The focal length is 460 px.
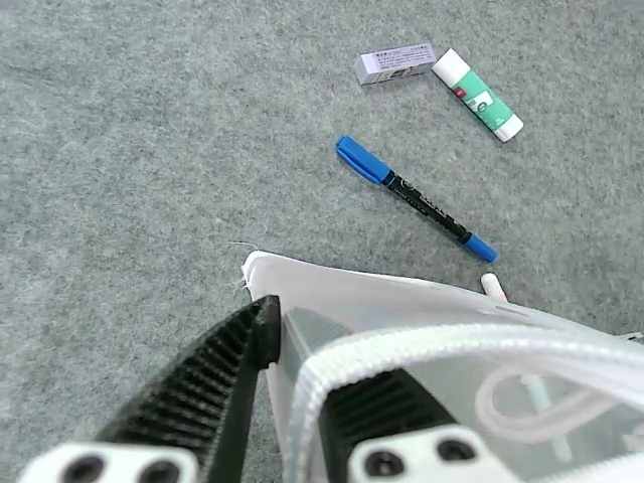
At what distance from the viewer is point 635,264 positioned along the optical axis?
345mm

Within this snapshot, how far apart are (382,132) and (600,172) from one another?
178mm

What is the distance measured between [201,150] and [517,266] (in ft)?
0.735

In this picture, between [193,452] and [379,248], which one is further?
[379,248]

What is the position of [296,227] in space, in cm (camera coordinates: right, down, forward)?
(-0.8, -0.5, 27.7)

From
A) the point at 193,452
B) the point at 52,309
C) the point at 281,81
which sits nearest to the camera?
the point at 193,452

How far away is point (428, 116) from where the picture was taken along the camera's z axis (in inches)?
12.13

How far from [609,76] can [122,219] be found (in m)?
0.370

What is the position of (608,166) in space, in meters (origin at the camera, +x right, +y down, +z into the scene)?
(0.226, -0.053, 0.347)

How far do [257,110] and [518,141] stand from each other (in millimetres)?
188

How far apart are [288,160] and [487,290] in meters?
0.158

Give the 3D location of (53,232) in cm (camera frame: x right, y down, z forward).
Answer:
(-13.5, -0.2, 24.2)

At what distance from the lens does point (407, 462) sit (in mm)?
72

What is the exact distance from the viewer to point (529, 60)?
33.5cm

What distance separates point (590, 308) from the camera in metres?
0.330

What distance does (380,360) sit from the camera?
0.096 meters

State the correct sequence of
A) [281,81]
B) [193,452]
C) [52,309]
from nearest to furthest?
[193,452]
[52,309]
[281,81]

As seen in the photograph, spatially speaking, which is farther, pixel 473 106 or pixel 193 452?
pixel 473 106

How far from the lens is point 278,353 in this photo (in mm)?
126

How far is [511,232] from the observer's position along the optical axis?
317 millimetres

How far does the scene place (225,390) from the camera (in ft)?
0.307

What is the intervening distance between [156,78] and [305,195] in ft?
0.358
